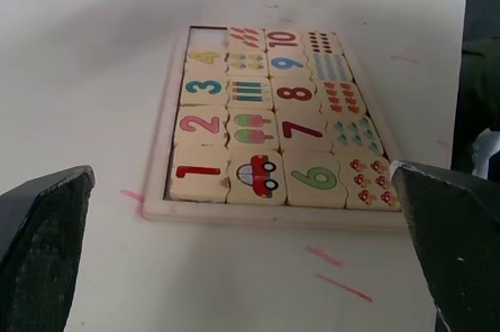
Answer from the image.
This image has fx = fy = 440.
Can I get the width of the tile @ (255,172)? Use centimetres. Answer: around 2.6 cm
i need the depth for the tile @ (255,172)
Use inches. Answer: around 8.4 in
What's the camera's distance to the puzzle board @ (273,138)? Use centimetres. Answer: around 23.6 cm
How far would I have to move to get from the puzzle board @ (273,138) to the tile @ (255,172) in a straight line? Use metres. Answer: around 0.030 m
